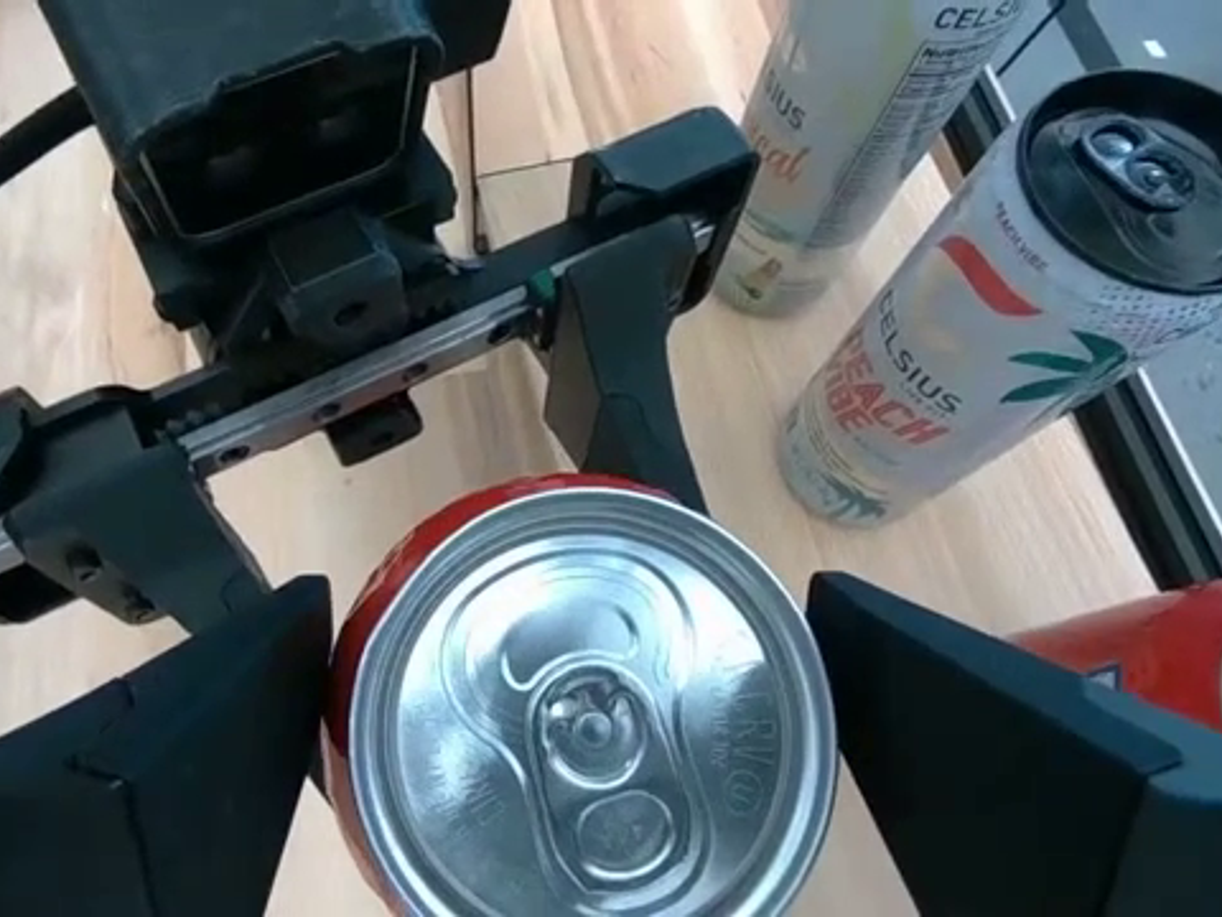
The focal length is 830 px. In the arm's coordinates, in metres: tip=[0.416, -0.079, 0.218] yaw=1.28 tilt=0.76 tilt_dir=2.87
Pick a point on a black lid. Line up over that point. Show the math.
Black lid: pixel (1159, 177)
Where the gripper would land: (585, 604)
Gap right in the image ≈ 0.121 m
Gap up in the image ≈ 0.091 m
Image right, in the arm's axes = (cos(yaw), sin(yaw)) = (cos(1.28), sin(1.28)) = (0.287, 0.958)
Image up, in the arm's axes = (-sin(yaw), cos(yaw)) = (-0.958, 0.287)
Move = gap right × image right + gap up × image up = 0.121 × (0.287, 0.958) + 0.091 × (-0.958, 0.287) = (-0.052, 0.142) m
New position = tip + move = (0.416, -0.079) + (-0.052, 0.142) = (0.364, 0.063) m
Length of the move = √((-0.052)² + 0.142²) = 0.151 m
Lined up before the move (within 0.02 m)? 0.151 ≥ 0.02, so no
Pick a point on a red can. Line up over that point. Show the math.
Red can: pixel (1205, 648)
Where the gripper would land: (585, 604)
Gap right in the image ≈ 0.133 m
Gap up in the image ≈ 0.004 m
Image right, in the arm's axes = (cos(yaw), sin(yaw)) = (cos(1.28), sin(1.28)) = (0.287, 0.958)
Image up, in the arm's axes = (-sin(yaw), cos(yaw)) = (-0.958, 0.287)
Move = gap right × image right + gap up × image up = 0.133 × (0.287, 0.958) + 0.004 × (-0.958, 0.287) = (0.034, 0.129) m
New position = tip + move = (0.416, -0.079) + (0.034, 0.129) = (0.450, 0.050) m
Length of the move = √(0.034² + 0.129²) = 0.133 m
Lined up before the move (within 0.02 m)? 0.133 ≥ 0.02, so no
